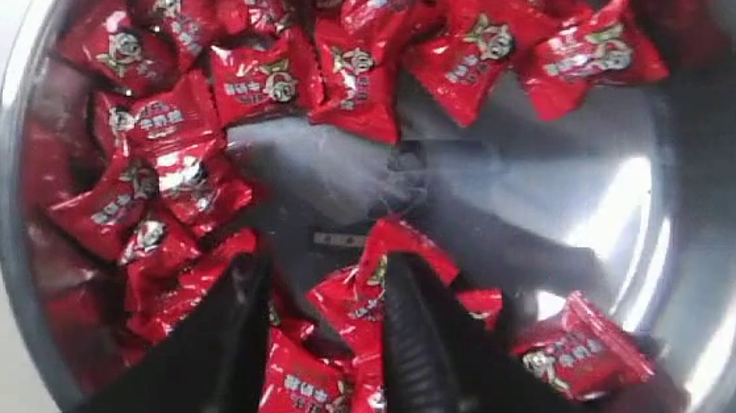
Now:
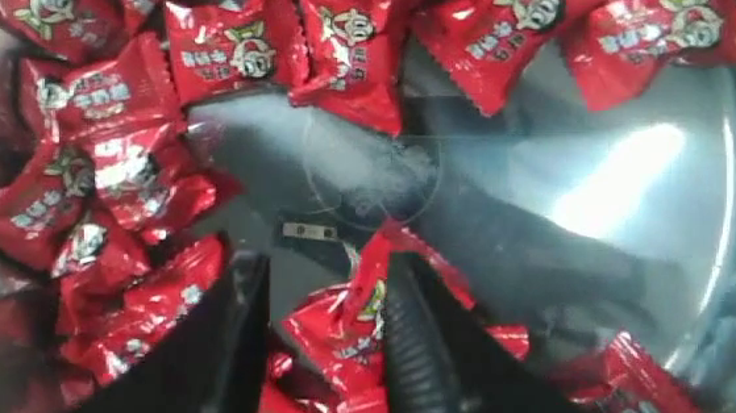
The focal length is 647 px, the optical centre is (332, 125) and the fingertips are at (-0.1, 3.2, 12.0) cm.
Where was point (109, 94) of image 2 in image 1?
[167, 118]
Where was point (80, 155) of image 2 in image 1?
[145, 166]
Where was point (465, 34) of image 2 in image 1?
[443, 65]
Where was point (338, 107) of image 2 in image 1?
[347, 124]
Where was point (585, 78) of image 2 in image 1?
[535, 96]
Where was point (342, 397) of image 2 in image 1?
[356, 353]
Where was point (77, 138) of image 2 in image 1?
[142, 153]
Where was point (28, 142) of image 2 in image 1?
[98, 160]
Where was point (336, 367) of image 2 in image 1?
[350, 329]
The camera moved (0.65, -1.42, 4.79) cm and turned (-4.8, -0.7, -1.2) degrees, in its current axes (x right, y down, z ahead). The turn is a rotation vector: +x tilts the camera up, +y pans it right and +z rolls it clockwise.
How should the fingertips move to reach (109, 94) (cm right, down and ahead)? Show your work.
Same point in image 1: (167, 118)
Lens distortion: small
Without the rotation = (167, 118) rotated by (4.8, 0.7, 1.2) degrees = (175, 60)
Parallax in x = 175 − 109 = 66 px
Pixels from centre = 175 − 332 = -157 px
Depth = (focal length × move right − pixels from centre × move ahead) / parallax = (647 × 0.65 − (-157) × 4.79) / 66 = (420.55 − (-752.03)) / 66 = 1172.58 / 66 = 17.8 cm
Right of the camera = (x − centre x) × depth / focal length = (109 − 332) × 17.8 / 647 = -6.1 cm
Down from the camera = (y − centre y) × depth / focal length = (94 − 125) × 17.8 / 647 = -0.9 cm
From the fingertips = (right, down, depth) − fingertips = (-6.1, -0.9, 17.8) − (-0.1, 3.2, 12.0) = (-6.0, -4.1, 5.8) cm
If I closed now, would that point be between the fingertips? no
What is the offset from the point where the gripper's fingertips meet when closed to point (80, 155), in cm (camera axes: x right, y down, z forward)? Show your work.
Same point in image 1: (145, 166)
Lens distortion: small
Without the rotation = (145, 166) rotated by (4.8, 0.7, 1.2) degrees = (154, 108)
Parallax in x = 154 − 80 = 74 px
Pixels from centre = 154 − 332 = -178 px
Depth = (focal length × move right − pixels from centre × move ahead) / parallax = (647 × 0.65 − (-178) × 4.79) / 74 = (420.55 − (-852.62)) / 74 = 1273.17 / 74 = 17.2 cm
Right of the camera = (x − centre x) × depth / focal length = (80 − 332) × 17.2 / 647 = -6.7 cm
Down from the camera = (y − centre y) × depth / focal length = (155 − 125) × 17.2 / 647 = 0.8 cm
From the fingertips = (right, down, depth) − fingertips = (-6.7, 0.8, 17.2) − (-0.1, 3.2, 12.0) = (-6.6, -2.4, 5.2) cm
If I closed now, would that point be between the fingertips? no
